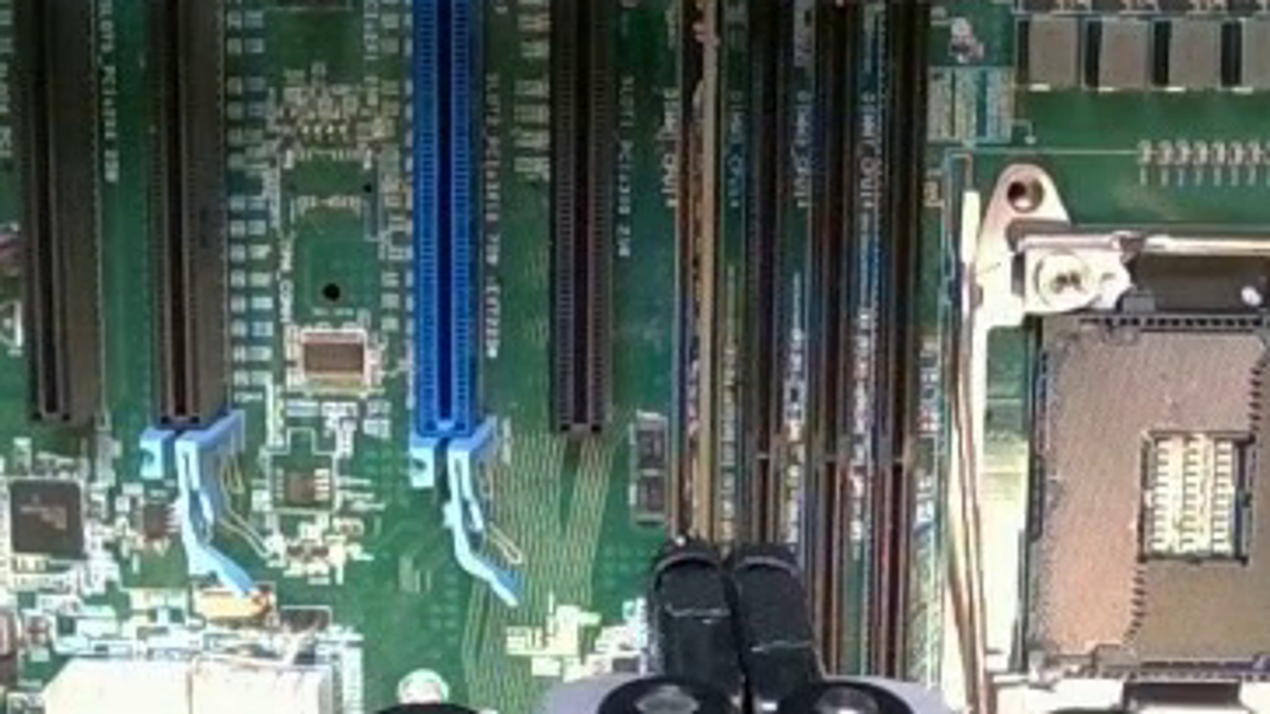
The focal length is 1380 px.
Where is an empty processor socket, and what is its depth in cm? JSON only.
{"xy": [1201, 477], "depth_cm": 21.3}
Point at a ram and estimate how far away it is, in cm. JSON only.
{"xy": [708, 253], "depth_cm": 21.1}
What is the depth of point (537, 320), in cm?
21.6
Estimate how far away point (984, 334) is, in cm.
21.1
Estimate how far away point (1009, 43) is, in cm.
20.9
